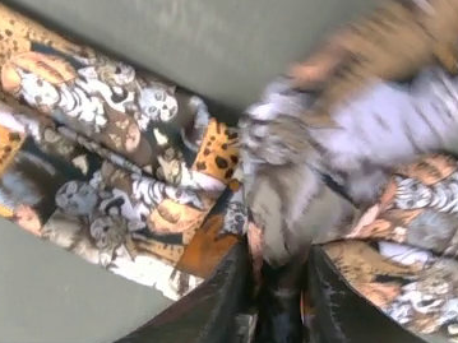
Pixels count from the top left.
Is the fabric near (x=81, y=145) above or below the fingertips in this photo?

Above

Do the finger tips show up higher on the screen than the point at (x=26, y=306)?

Yes

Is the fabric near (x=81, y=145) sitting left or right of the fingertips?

left

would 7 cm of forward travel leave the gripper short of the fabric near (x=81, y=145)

No

